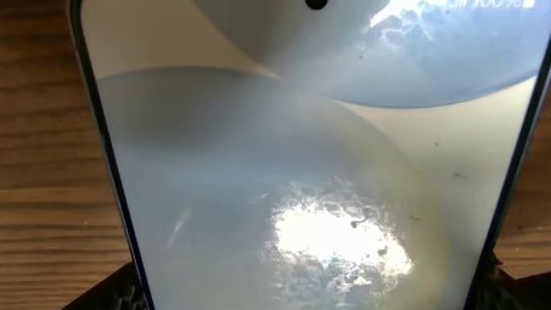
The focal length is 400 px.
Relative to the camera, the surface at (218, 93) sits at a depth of 64 millimeters.
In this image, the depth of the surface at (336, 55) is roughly 60 millimeters.
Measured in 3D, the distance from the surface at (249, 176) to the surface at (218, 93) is 16 millimeters.
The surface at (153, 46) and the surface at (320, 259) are 50 millimeters apart.
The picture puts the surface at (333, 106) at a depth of 64 millimeters.
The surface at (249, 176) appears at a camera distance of 71 millimeters.
